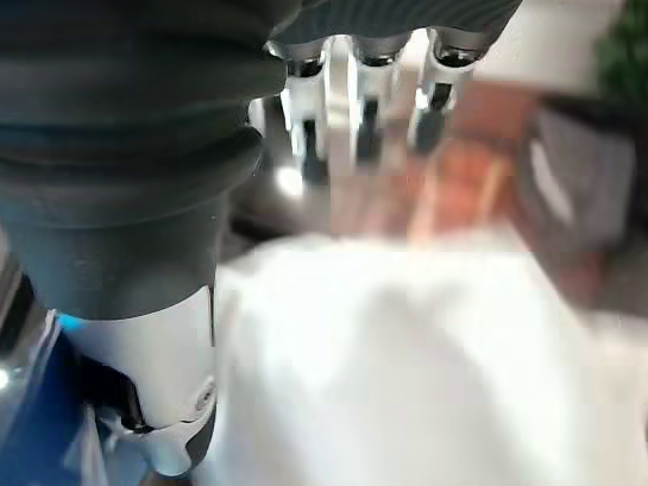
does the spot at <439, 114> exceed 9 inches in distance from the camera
Nope.
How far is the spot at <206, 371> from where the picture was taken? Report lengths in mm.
91 millimetres.
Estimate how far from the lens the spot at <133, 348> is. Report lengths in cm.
7.5 centimetres.
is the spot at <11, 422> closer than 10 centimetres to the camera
Yep.
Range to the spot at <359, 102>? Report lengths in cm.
16.8 centimetres.
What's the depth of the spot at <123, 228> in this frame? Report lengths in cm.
6.1 centimetres.
